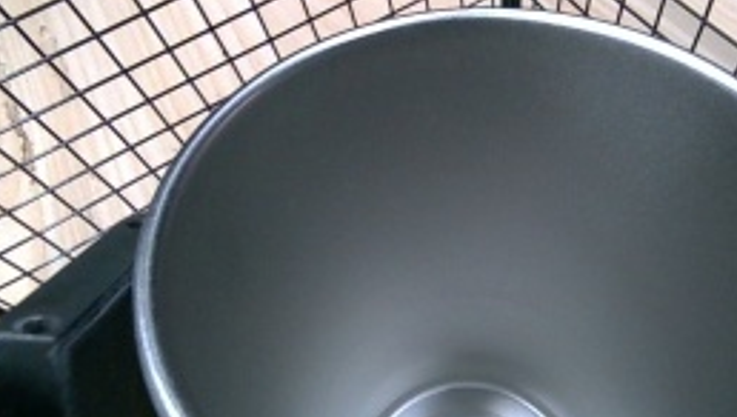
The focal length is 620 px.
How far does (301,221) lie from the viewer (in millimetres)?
95

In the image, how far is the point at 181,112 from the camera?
26.2 cm

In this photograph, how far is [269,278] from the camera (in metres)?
0.09

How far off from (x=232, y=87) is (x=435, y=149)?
184mm

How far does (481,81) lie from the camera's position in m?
0.09

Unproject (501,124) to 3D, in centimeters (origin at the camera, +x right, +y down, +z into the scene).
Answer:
(2.1, -1.3, 9.7)

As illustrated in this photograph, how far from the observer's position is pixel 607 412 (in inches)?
4.13

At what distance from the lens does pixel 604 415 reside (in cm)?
10.6

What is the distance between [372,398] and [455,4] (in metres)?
0.20

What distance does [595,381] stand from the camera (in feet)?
0.35

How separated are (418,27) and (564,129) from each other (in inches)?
1.09

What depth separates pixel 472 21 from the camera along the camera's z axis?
87 millimetres

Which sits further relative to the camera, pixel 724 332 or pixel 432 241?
pixel 432 241

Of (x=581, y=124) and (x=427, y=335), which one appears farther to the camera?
(x=427, y=335)

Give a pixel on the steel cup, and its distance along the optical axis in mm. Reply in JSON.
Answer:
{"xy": [515, 272], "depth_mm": 111}

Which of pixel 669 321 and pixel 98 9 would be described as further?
pixel 98 9

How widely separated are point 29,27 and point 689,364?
12.67 inches

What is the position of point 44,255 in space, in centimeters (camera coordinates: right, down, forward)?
(-12.0, 1.7, 23.7)
